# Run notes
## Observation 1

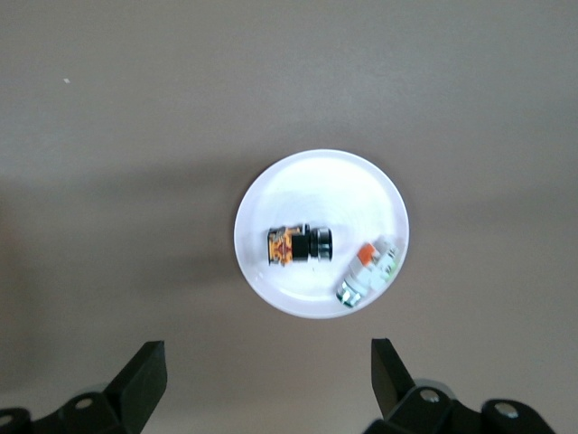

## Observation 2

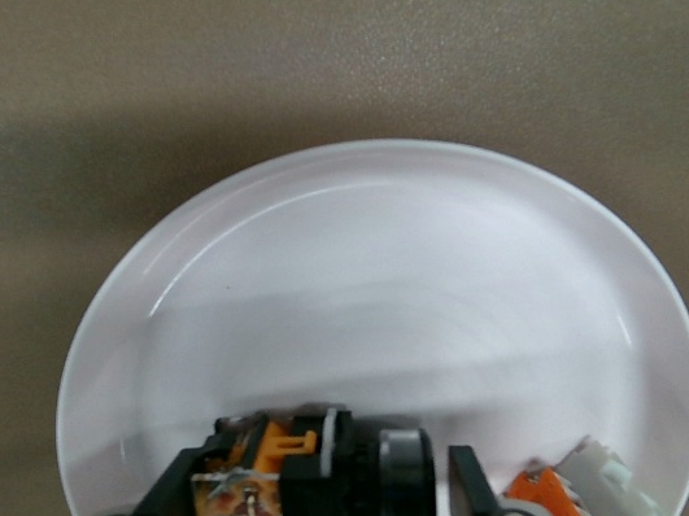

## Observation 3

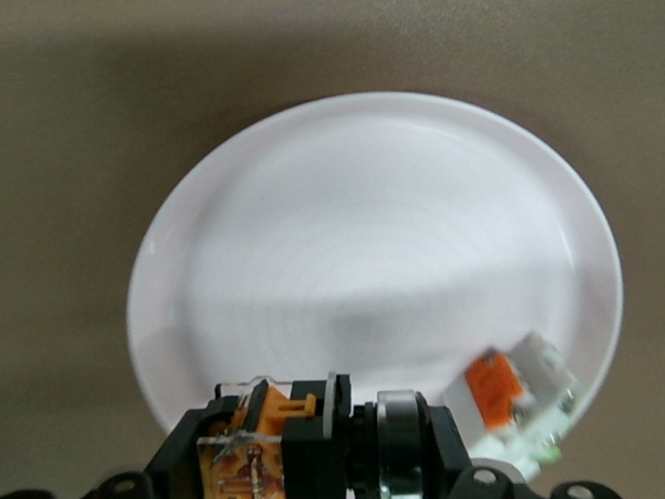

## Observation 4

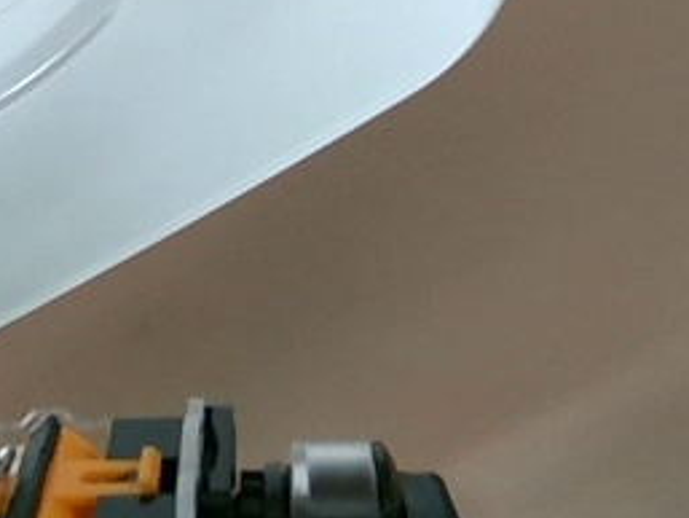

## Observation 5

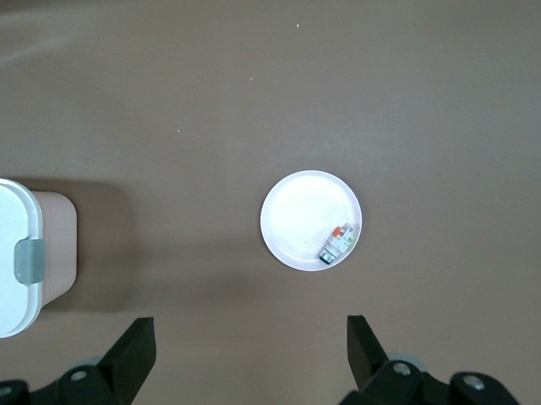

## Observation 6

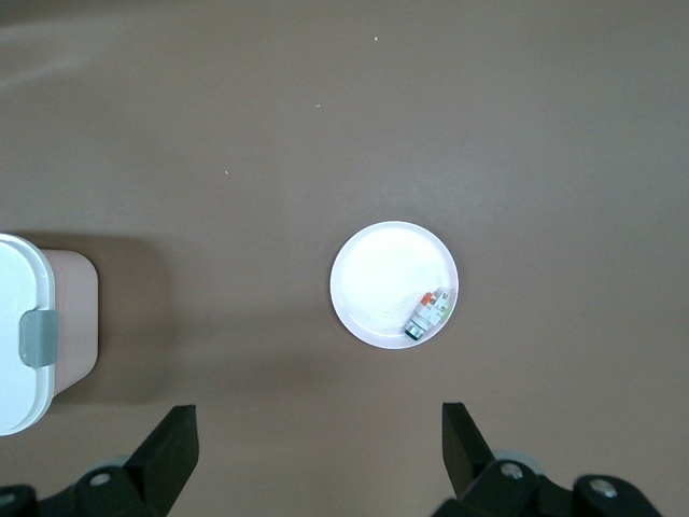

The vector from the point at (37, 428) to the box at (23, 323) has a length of 270 millimetres.
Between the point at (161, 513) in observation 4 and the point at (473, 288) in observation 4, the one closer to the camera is the point at (161, 513) in observation 4.
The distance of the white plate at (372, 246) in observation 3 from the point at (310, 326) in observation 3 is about 43 millimetres.
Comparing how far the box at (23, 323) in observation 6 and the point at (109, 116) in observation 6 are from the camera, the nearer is the box at (23, 323) in observation 6.
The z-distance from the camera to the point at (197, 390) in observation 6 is 631 millimetres.
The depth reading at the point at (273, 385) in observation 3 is 155 millimetres.
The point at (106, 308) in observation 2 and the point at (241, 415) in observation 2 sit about 53 millimetres from each other.
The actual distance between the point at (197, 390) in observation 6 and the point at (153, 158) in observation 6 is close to 357 millimetres.
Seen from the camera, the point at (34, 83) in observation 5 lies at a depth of 613 millimetres.
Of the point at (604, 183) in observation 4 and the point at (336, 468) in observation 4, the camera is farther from the point at (604, 183) in observation 4.
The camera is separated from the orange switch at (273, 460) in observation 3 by 133 millimetres.
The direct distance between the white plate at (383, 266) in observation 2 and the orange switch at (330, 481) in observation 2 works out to 59 millimetres.
